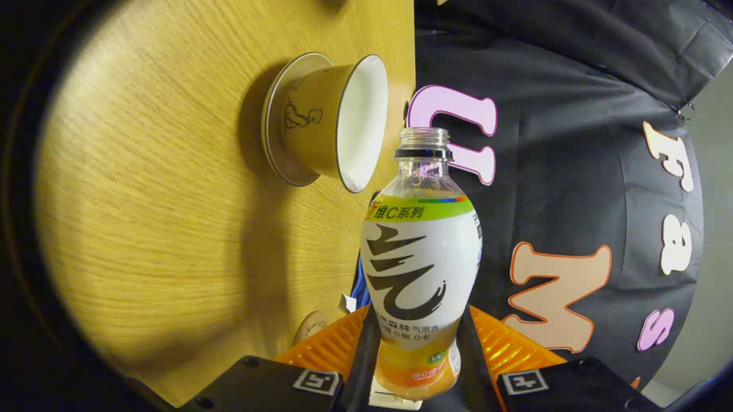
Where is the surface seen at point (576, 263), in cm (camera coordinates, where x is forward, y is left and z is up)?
(50.0, -55.4, -19.1)

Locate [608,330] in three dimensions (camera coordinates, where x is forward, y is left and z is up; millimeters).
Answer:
(412, -690, -461)

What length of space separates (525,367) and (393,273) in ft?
0.227

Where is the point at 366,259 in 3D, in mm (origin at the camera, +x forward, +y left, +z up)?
(105, 1, -25)

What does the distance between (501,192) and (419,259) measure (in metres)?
0.648

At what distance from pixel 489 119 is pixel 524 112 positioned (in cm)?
11.3

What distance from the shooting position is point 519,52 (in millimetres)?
559

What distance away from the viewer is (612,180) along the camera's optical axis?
1.618ft

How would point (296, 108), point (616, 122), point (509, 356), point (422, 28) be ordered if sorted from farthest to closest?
point (422, 28), point (616, 122), point (296, 108), point (509, 356)

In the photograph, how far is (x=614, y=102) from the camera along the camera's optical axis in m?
0.452

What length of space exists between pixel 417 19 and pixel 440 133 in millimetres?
870

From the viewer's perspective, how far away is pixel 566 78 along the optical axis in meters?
0.512

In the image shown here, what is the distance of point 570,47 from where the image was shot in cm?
48.4

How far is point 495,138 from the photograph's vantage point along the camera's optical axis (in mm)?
633

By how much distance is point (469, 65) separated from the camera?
2.073 ft

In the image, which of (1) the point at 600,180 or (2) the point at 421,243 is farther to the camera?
(1) the point at 600,180

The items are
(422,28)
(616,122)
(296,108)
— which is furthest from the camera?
(422,28)

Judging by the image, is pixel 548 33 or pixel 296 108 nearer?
pixel 296 108

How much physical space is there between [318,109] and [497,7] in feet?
3.127

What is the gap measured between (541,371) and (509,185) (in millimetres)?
679

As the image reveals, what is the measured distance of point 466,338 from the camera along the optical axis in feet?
0.316

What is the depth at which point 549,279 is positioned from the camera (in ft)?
1.708

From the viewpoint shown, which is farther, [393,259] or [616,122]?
[616,122]
